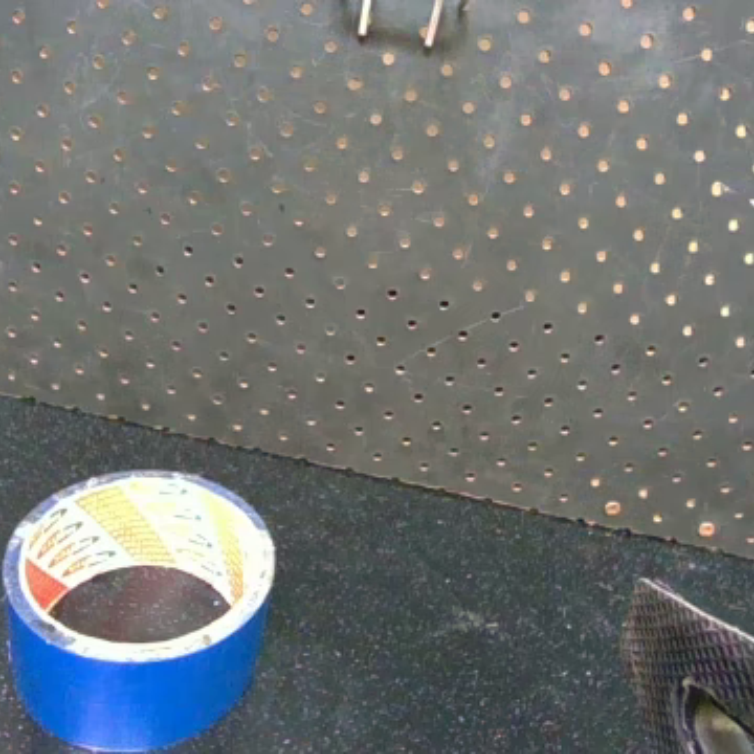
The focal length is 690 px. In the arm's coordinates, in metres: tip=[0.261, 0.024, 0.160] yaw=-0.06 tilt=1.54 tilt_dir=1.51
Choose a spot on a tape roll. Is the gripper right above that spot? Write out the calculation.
Tape roll: at (139, 608)
Where the gripper would land: below the picture
Offset right in the picture ~ -0.044 m
Offset up in the picture ~ 0.124 m
Picture right, in the arm's axes = (cos(yaw), sin(yaw)) = (cos(-0.06), sin(-0.06)) = (0.998, -0.060)
Picture up, in the arm's axes = (-sin(yaw), cos(yaw)) = (0.060, 0.998)
Move = offset right * picture right + offset up * picture up = -0.044 * (0.998, -0.060) + 0.124 * (0.060, 0.998) = (-0.036, 0.126) m
Target = tip + move = (0.261, 0.024) + (-0.036, 0.126) = (0.225, 0.150) m
Length of the move = sqrt((-0.036)**2 + 0.126**2) = 0.131 m
Lined up (within 0.02 m)? 0.131 >= 0.02, so no
